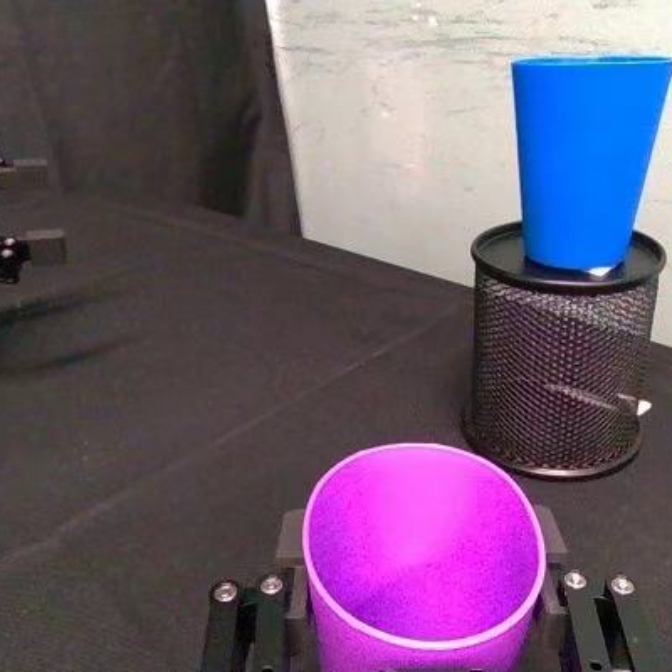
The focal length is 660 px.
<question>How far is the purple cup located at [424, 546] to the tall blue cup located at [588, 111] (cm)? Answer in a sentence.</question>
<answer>The distance from the purple cup located at [424, 546] to the tall blue cup located at [588, 111] is 16.9 cm.</answer>
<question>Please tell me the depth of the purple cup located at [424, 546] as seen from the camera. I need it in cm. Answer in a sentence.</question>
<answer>The purple cup located at [424, 546] sits 16.8 cm from the camera.</answer>
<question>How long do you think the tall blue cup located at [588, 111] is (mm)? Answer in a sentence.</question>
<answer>At its longest, the tall blue cup located at [588, 111] measures roughly 83 mm.</answer>
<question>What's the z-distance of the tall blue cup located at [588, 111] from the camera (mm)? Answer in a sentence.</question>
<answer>The distance between the lens and the tall blue cup located at [588, 111] is 244 mm.</answer>
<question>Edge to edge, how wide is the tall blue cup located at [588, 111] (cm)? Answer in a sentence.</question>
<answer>For the tall blue cup located at [588, 111], the width is 4.9 cm.</answer>
